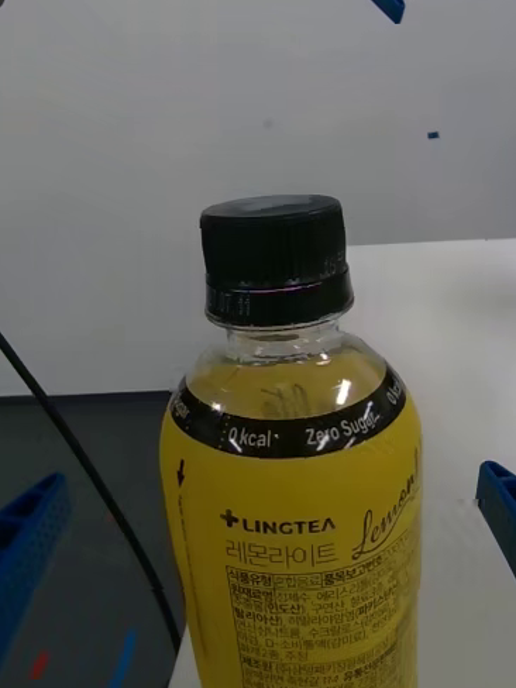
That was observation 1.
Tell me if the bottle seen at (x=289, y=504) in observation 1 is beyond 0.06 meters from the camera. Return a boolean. True
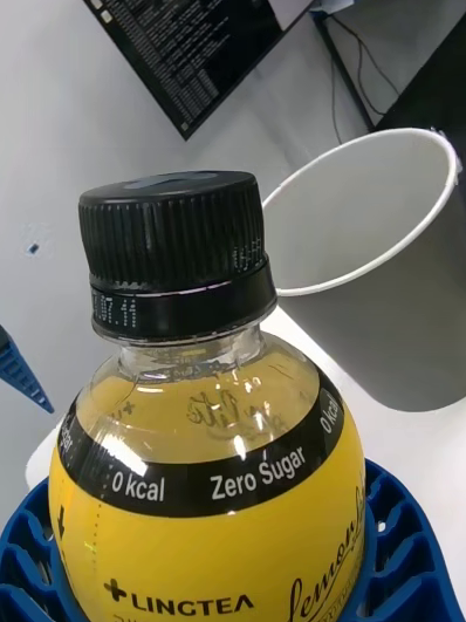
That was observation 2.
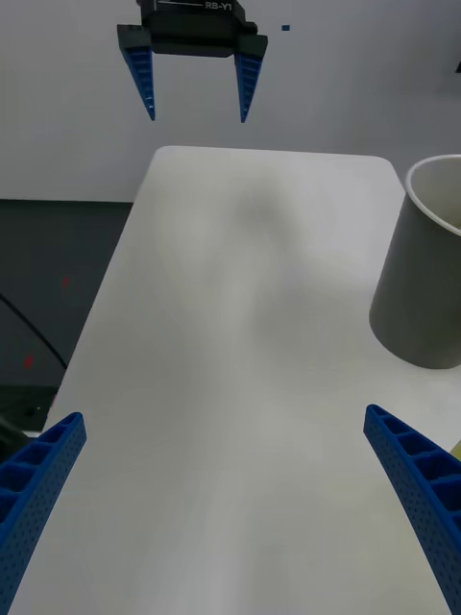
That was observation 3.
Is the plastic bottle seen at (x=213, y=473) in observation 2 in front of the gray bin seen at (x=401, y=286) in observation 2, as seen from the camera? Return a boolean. True
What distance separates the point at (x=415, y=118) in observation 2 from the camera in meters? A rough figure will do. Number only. 2.3
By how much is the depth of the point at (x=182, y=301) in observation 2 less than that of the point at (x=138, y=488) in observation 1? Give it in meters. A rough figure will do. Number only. 1.5
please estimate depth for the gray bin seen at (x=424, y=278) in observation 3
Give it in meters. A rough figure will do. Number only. 0.4
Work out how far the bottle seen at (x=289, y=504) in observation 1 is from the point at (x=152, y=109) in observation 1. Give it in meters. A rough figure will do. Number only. 1.7
